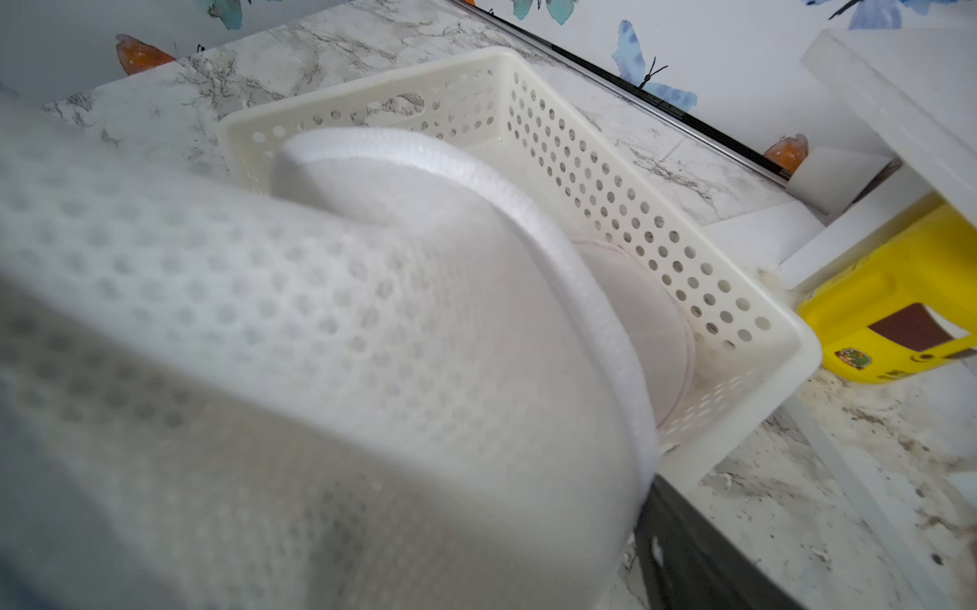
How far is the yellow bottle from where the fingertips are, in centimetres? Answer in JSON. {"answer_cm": 26.9}
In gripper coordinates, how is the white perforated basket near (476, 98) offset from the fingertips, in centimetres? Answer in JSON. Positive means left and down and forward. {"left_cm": 1.8, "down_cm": -10.6, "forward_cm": 32.0}
